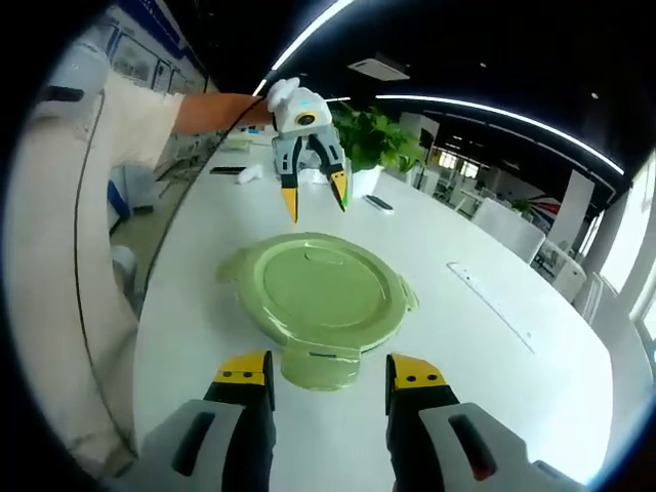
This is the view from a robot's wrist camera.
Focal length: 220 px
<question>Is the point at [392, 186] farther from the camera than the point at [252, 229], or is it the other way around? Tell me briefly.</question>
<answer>the point at [392, 186]</answer>
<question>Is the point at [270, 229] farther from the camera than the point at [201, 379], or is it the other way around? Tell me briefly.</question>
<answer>the point at [270, 229]</answer>
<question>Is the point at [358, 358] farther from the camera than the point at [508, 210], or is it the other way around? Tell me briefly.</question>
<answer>the point at [508, 210]</answer>
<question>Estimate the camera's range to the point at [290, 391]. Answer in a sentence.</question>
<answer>It's roughly 16.9 centimeters from the lens.</answer>
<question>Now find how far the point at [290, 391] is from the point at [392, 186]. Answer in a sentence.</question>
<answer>They're about 111.0 centimeters apart.</answer>
